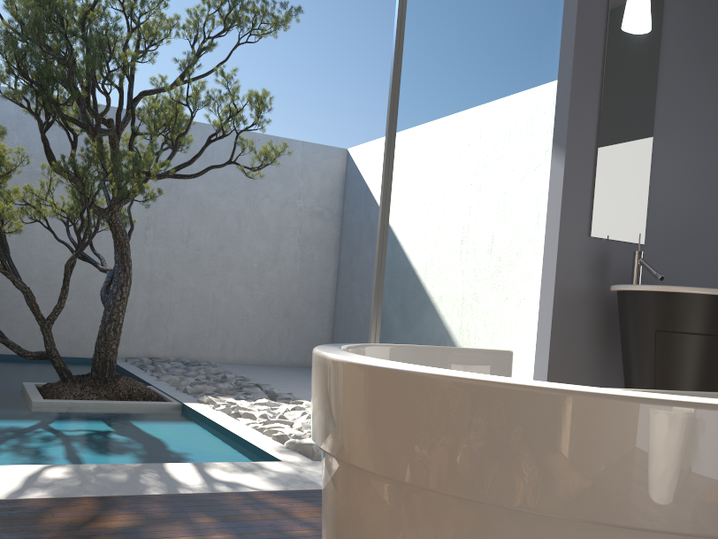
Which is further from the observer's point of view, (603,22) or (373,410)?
(603,22)

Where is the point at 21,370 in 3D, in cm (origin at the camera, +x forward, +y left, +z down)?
(716, 312, 93)

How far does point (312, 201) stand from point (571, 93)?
6111 millimetres

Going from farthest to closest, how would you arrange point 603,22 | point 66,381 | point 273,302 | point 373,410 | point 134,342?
point 273,302 > point 134,342 > point 66,381 > point 603,22 > point 373,410

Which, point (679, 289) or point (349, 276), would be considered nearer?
point (679, 289)

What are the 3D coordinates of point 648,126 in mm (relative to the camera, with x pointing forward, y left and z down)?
(3962, -1444, -713)

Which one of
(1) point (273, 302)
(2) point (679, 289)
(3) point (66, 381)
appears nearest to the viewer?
(2) point (679, 289)

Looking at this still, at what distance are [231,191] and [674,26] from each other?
6.01 m

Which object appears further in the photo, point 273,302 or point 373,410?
point 273,302

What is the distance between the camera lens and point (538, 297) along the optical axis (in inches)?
150

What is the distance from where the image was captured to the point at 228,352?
9156 mm

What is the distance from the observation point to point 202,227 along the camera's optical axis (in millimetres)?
9026

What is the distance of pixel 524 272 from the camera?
3772 millimetres

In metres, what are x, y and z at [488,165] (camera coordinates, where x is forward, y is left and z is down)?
(3.68, -0.60, -0.48)

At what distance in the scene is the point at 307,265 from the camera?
9620 mm

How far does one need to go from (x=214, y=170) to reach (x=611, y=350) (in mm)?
6193

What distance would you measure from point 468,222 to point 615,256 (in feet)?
2.68

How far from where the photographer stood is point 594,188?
381cm

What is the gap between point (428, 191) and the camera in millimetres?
3530

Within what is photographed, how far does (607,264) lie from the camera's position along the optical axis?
385 cm

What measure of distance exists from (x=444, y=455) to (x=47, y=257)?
26.8 ft

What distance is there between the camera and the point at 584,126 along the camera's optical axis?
379 centimetres

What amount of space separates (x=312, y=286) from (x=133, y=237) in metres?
2.24
